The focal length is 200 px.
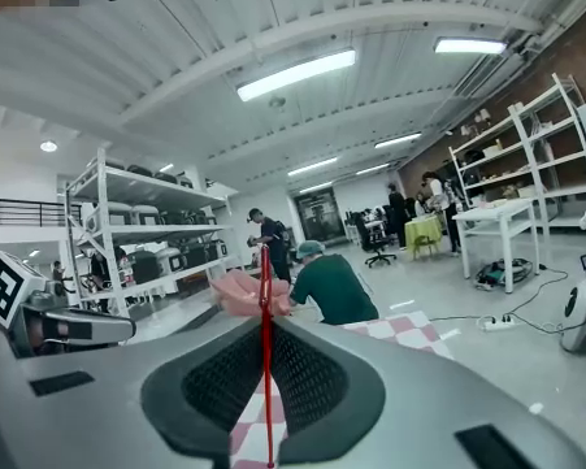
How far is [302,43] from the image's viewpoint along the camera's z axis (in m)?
1.493

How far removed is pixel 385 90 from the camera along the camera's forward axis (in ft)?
8.767

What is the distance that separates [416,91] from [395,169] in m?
2.684

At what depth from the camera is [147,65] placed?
1.141 m

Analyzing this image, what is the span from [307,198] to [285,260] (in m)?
2.825

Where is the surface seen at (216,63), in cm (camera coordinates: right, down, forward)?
(-66.5, -158.0, 133.2)

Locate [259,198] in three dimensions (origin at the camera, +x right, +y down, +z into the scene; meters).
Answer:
(-0.942, -1.024, 5.370)

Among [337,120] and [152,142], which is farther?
[337,120]

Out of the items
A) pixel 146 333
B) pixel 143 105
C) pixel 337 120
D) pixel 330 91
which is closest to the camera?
pixel 146 333

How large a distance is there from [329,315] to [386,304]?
1332 mm

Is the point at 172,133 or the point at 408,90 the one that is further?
the point at 408,90

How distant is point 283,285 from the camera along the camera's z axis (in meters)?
2.252

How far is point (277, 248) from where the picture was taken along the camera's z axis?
3.200m

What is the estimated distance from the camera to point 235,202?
544.7 cm

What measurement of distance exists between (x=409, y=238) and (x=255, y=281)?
2797 millimetres

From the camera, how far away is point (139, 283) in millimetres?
1192

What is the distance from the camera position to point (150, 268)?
1324 mm

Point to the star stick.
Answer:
(267, 390)
